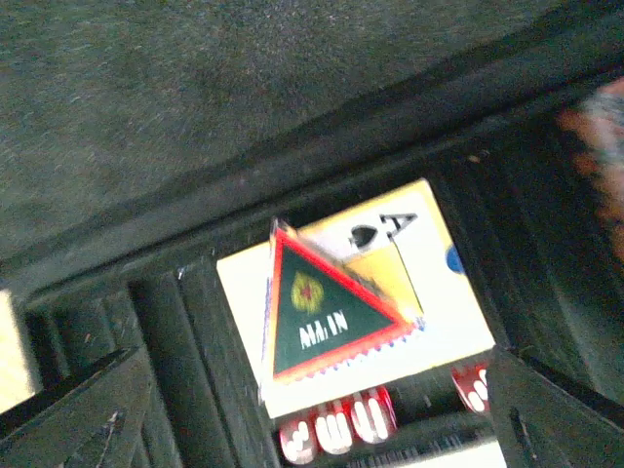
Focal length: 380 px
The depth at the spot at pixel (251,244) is 15.8 cm.
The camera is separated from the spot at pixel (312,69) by 12.6 cm.
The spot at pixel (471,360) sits 14.4 cm from the camera.
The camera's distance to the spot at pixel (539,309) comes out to 15.3 cm.
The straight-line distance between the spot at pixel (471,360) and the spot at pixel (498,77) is 10.3 cm.
